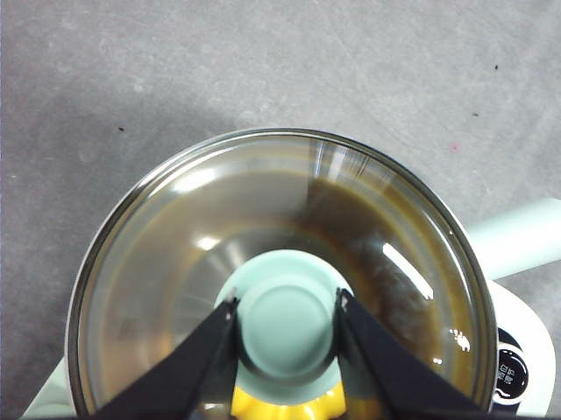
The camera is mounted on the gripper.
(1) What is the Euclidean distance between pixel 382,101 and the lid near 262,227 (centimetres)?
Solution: 21.1 cm
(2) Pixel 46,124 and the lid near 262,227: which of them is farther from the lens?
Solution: Pixel 46,124
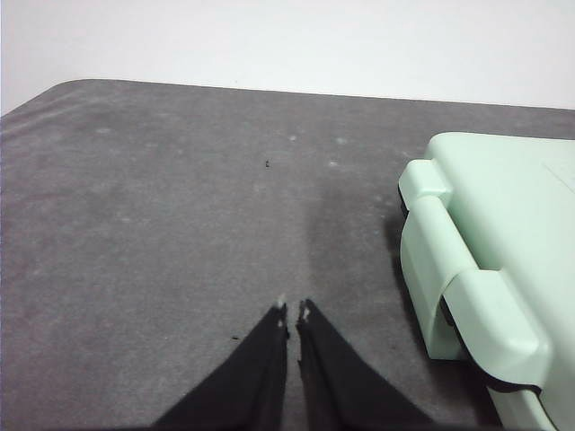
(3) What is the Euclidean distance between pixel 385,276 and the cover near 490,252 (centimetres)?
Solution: 10.7 cm
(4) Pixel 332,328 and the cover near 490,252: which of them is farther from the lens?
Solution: The cover near 490,252
